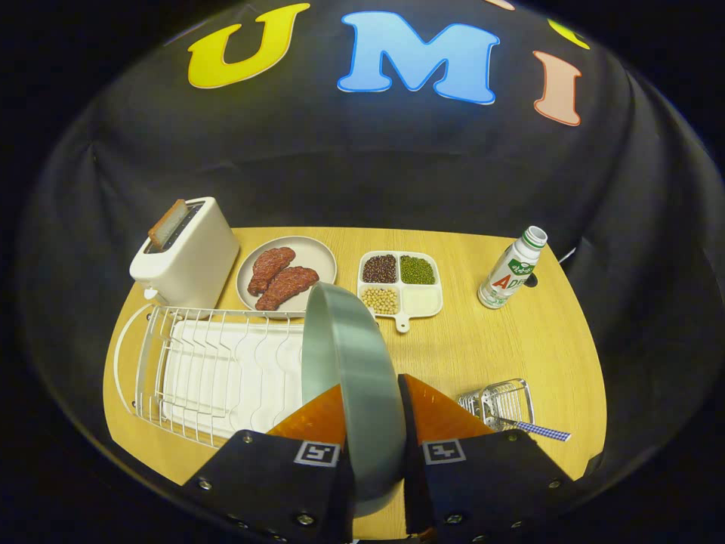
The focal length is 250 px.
The distance between the camera and the table at (535, 340) comes out to 37.4 centimeters.
The scene depth at the toaster at (189, 253) is 32.8 centimeters.
Of the dish rack at (211, 370) and the plate at (353, 363), the more distant from the viewpoint is the dish rack.
The spot at (286, 276) has a depth from the camera of 44.4 centimeters.
Judging by eye, the basket at (498, 401) is 29.2 centimeters from the camera.
Measured in 3D, the distance from the toaster at (189, 253) to the basket at (498, 401) is 55.8 centimeters.
Comparing the spot at (433, 281) with the spot at (445, 242), the object at greater depth is the spot at (445, 242).
